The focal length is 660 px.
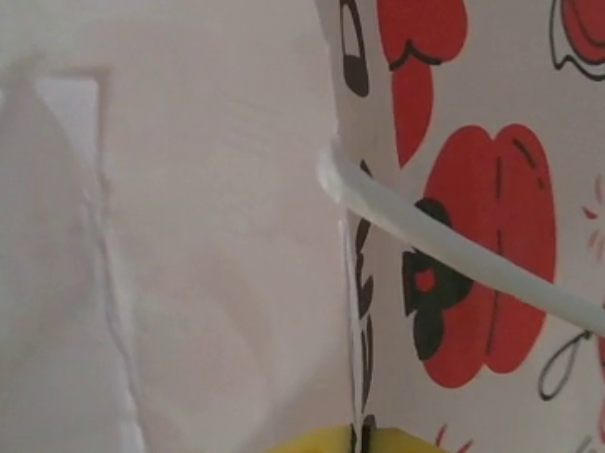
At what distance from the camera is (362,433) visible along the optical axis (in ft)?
0.279

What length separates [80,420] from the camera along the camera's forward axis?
1.725 ft

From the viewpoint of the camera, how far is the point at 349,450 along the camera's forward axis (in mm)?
82

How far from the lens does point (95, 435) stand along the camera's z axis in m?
0.517
